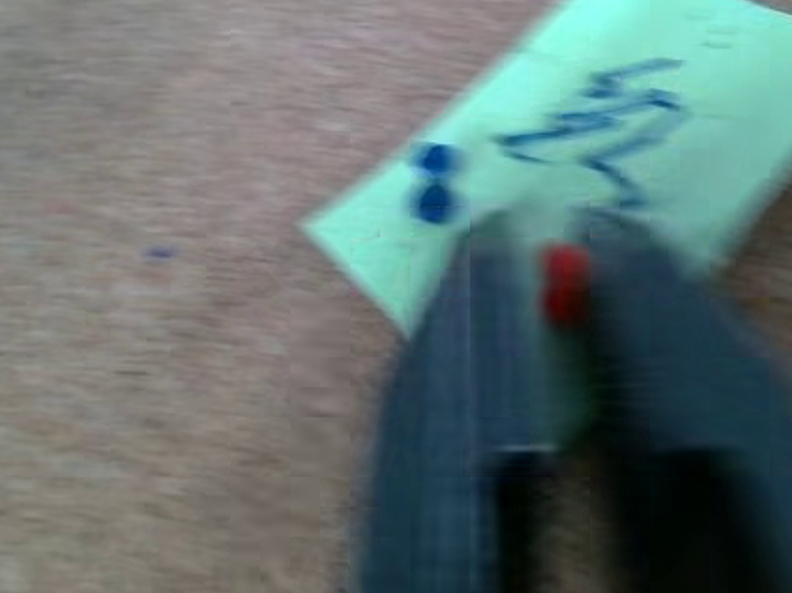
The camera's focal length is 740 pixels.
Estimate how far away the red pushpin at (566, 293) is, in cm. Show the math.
Physical size ~ 1.0 cm
Endpoints: (566, 245), (566, 328)
Size in the image = 328 - 245 = 83 px
Distance from the camera = focal length * physical size / size in the image = 740 * 1.0 / 83 = 8.9 cm
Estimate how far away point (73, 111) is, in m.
0.15
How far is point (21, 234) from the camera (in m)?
0.13
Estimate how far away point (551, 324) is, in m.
0.09
